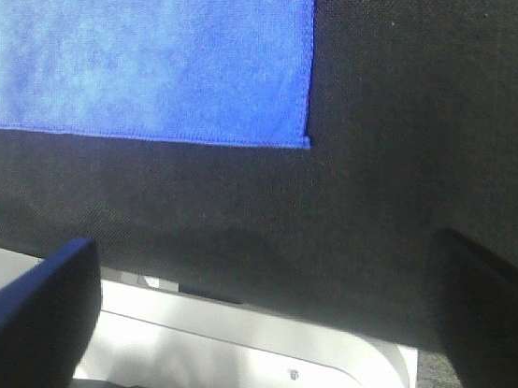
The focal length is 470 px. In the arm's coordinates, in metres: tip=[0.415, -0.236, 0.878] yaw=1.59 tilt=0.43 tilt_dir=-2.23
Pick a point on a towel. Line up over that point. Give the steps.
Towel: pixel (151, 39)
Spot straight below the gripper: (336, 186)
Error right in the picture ~ -0.108 m
Error up in the picture ~ 0.077 m
Picture right, in the arm's axes = (cos(yaw), sin(yaw)) = (cos(1.59), sin(1.59)) = (-0.019, 1.000)
Picture up, in the arm's axes = (-sin(yaw), cos(yaw)) = (-1.000, -0.019)
Move = error right * picture right + error up * picture up = -0.108 * (-0.019, 1.000) + 0.077 * (-1.000, -0.019) = (-0.075, -0.109) m
Target = tip + move = (0.415, -0.236) + (-0.075, -0.109) = (0.340, -0.345) m
Distance to move = sqrt((-0.075)**2 + (-0.109)**2) = 0.132 m
Lined up to begin with (within 0.02 m)? 0.132 >= 0.02, so no
